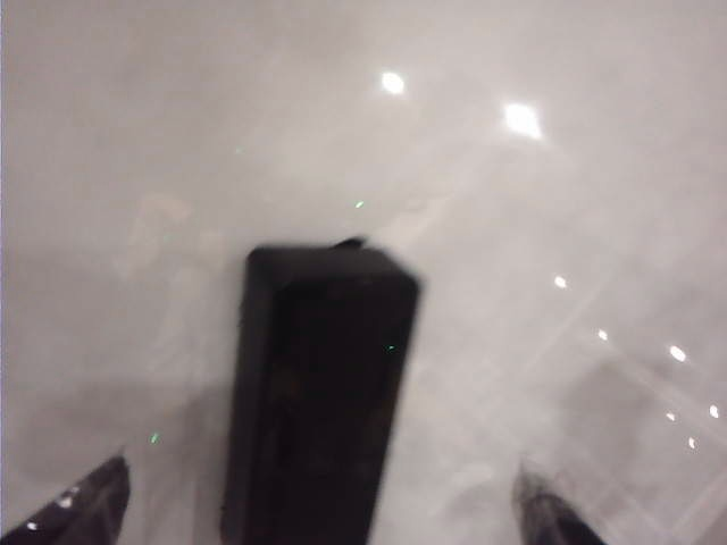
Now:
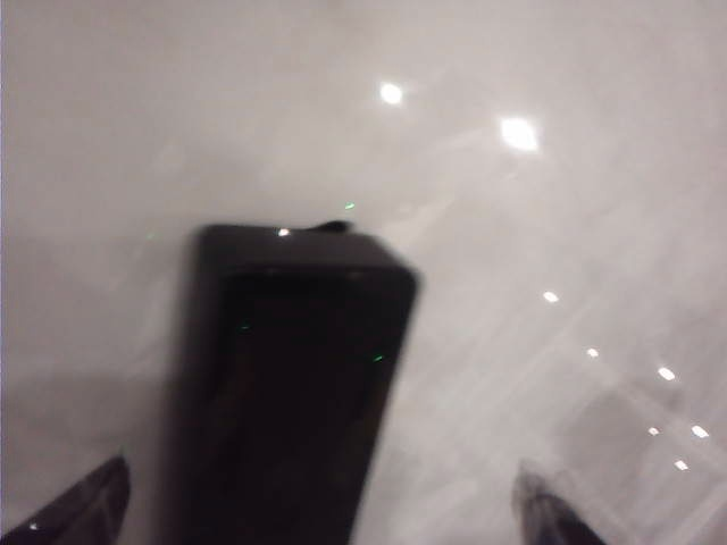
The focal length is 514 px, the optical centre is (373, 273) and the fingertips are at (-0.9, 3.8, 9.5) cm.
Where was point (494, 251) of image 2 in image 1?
[503, 240]
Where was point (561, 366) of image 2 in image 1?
[570, 349]
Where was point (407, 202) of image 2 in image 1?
[414, 197]
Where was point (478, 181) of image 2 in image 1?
[482, 176]
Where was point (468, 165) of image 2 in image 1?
[471, 162]
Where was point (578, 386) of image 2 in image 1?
[587, 368]
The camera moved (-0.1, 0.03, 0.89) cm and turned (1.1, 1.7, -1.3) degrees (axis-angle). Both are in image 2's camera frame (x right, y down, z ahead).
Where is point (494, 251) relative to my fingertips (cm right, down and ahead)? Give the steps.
Same point in image 1: (503, 240)
Lens distortion: small
Without the rotation = (503, 240) rotated by (-1.1, -1.7, 1.3) degrees = (487, 253)
Parallax in x = 487 - 494 = -7 px, too small to triangulate
Depth by eye ≈ 16.6 cm
Right of the camera = (x - centre x) * depth / focal length = (494 - 373) * 16.6 / 514 = 3.9 cm
Down from the camera = (y - centre y) * depth / focal length = (251 - 273) * 16.6 / 514 = -0.7 cm
From the fingertips = (right, down, depth) - fingertips = (3.9, -0.7, 16.6) - (-0.9, 3.8, 9.5) = (4.8, -4.5, 7.1) cm
Between the fingers? no
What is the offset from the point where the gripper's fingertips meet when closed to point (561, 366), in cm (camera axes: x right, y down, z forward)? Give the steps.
Same point in image 1: (570, 349)
Lens distortion: small
Without the rotation = (570, 349) rotated by (-1.1, -1.7, 1.3) degrees = (551, 362)
Parallax in x = 551 - 561 = -10 px
Pixels from centre = 551 - 373 = 178 px
Depth = (focal length * move right - pixels from centre * move ahead) / parallax = (514 * (-0.1) - 178 * 0.89) / (-10) = (-51.4 - 158.42) / (-10) = -209.82 / (-10) = 21.0 cm
Right of the camera = (x - centre x) * depth / focal length = (561 - 373) * 21.0 / 514 = 7.7 cm
Down from the camera = (y - centre y) * depth / focal length = (366 - 273) * 21.0 / 514 = 3.8 cm
From the fingertips = (right, down, depth) - fingertips = (7.7, 3.8, 21.0) - (-0.9, 3.8, 9.5) = (8.6, 0.0, 11.5) cm
Between the fingers? no
